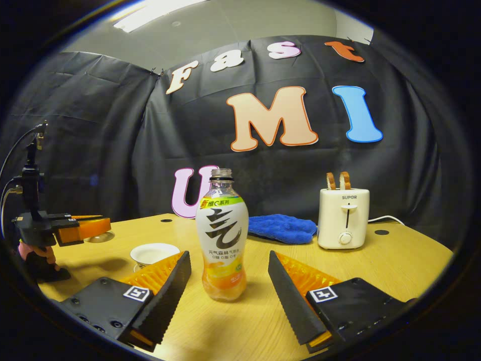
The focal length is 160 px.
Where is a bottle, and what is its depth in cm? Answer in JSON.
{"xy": [221, 213], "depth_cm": 17.4}
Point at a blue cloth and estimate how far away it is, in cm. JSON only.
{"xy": [290, 229], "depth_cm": 46.9}
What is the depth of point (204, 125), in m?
0.87
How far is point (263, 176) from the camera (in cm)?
74.5
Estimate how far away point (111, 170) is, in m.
0.85
